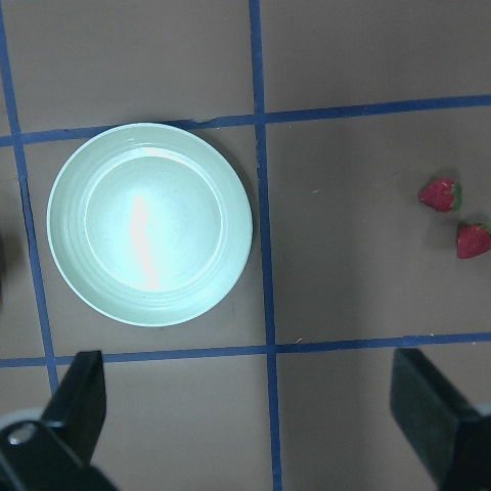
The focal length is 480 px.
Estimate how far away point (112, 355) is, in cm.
51.3
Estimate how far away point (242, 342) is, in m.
0.503
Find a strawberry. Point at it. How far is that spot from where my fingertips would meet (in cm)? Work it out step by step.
Where the fingertips would meet: pixel (246, 360), depth ≈ 15.9 cm
Strawberry: pixel (442, 194), depth ≈ 44.0 cm
Ahead = object depth - fingertip depth = 44.0 - 15.9 = 28.1 cm
Right of the fingertips ≈ 20.0 cm
Down from the fingertips ≈ -8.4 cm
Distance = sqrt(ahead^2 + right^2 + down^2) = sqrt(28.1^2 + 20.0^2 + (-8.4)^2) = 35.5 cm
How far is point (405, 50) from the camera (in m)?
0.437
